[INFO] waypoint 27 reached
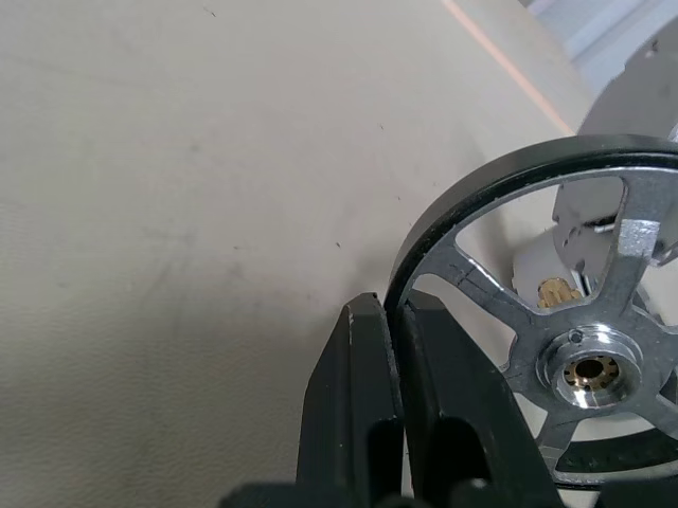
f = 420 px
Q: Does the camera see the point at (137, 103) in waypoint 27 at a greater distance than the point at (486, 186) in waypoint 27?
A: yes
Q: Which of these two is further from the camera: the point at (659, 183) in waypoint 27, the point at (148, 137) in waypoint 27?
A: the point at (148, 137) in waypoint 27
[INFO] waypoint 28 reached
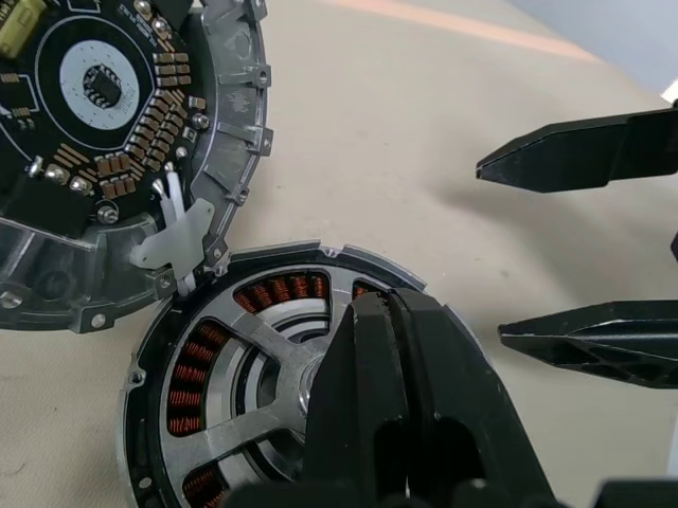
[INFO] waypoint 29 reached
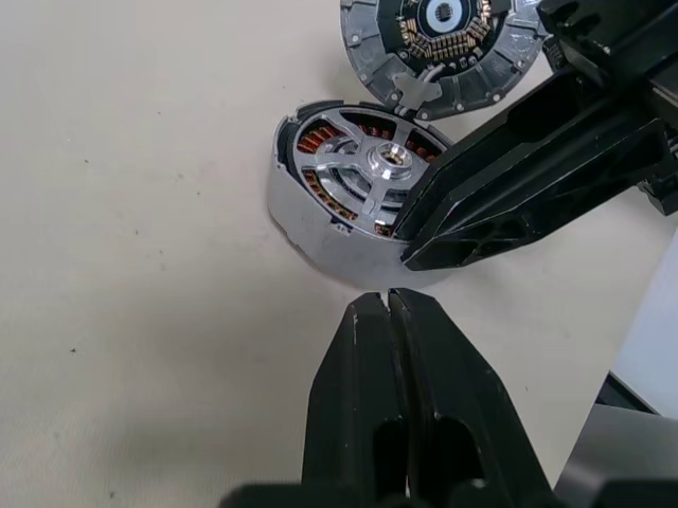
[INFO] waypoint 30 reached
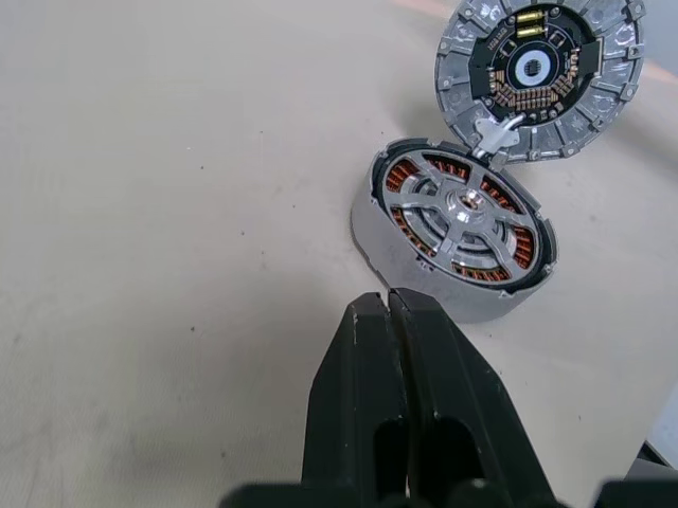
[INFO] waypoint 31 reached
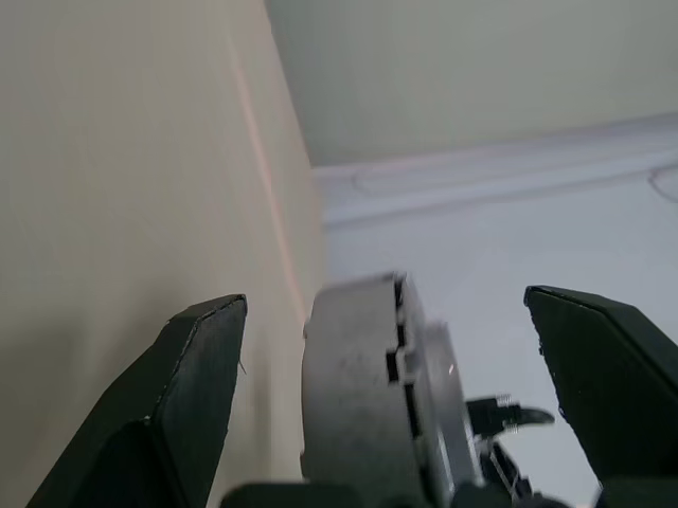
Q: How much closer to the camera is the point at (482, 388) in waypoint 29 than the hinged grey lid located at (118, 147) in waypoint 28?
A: 0.021 m
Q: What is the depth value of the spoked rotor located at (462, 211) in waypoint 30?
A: 0.177 m
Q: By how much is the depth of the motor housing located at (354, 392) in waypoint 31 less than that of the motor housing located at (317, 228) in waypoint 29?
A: 0.065 m
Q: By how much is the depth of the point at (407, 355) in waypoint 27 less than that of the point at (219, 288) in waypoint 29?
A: 0.062 m
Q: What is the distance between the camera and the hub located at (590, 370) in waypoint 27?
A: 0.092 m
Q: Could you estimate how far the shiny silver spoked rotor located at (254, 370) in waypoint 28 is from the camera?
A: 0.107 m
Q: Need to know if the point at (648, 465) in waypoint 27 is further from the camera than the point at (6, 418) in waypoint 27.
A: yes
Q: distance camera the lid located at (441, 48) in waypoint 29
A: 0.161 m
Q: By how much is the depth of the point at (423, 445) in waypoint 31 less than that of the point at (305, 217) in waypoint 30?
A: 0.094 m
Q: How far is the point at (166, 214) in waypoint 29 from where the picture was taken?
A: 0.151 m
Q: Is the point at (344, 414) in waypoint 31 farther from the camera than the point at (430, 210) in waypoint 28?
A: no
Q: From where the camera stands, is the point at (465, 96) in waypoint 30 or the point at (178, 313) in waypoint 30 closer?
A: the point at (178, 313) in waypoint 30
